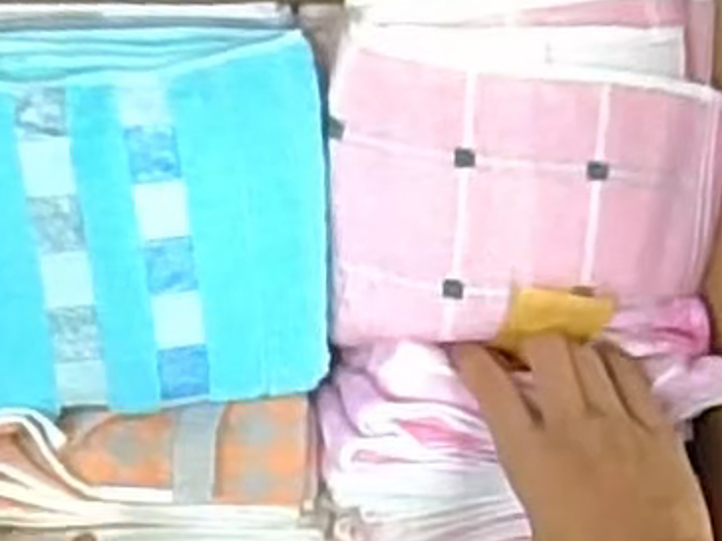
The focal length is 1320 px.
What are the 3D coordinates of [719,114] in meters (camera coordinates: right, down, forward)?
(0.166, -0.072, 0.629)

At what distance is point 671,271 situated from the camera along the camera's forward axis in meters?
0.662

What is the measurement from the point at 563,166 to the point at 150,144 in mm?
199

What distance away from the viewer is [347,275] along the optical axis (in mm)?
646

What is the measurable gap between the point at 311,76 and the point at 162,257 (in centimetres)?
11.0

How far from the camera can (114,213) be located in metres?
0.618

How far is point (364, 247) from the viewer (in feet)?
2.109

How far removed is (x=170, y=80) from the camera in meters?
0.615

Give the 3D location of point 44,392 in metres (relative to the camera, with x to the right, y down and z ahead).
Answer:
(-0.149, 0.057, 0.617)

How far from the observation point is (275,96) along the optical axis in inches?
24.47

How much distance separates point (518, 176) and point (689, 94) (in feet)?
0.286

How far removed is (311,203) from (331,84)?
0.184ft

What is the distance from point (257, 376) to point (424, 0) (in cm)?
19.5

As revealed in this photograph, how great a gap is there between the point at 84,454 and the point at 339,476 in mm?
124

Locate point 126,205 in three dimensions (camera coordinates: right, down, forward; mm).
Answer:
(-109, -30, 617)

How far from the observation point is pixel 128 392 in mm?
631

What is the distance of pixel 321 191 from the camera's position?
0.631 meters

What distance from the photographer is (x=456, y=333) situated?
2.171 ft
